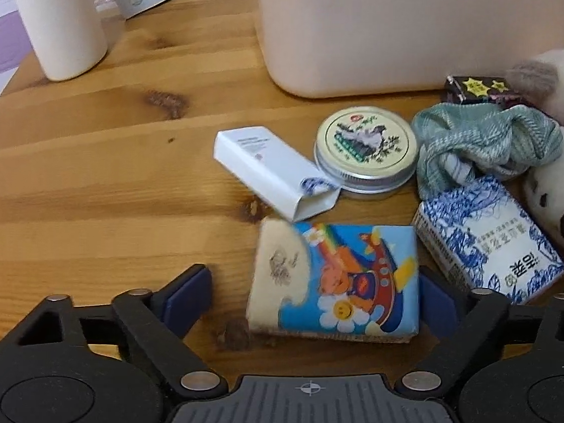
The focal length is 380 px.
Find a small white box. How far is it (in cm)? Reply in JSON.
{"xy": [272, 169], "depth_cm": 16.6}
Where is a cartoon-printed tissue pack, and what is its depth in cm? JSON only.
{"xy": [338, 280], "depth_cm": 13.7}
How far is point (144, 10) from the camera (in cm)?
33.4
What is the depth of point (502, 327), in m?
0.084
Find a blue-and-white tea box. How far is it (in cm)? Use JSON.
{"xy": [489, 245], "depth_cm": 14.5}
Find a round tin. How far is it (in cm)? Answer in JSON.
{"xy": [366, 146], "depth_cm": 18.3}
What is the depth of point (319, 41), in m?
0.191
